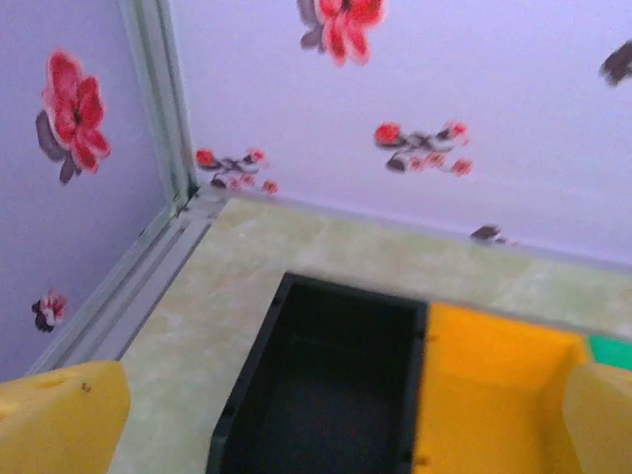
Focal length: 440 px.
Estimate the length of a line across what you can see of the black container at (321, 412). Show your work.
Real size ≈ 11.9 cm
Edge pixels: (238, 379), (417, 399)
Size in the image = √((417 − 238)² + (399 − 379)²) = 180 px
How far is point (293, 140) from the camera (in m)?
0.531
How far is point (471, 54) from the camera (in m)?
0.423
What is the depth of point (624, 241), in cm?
51.7
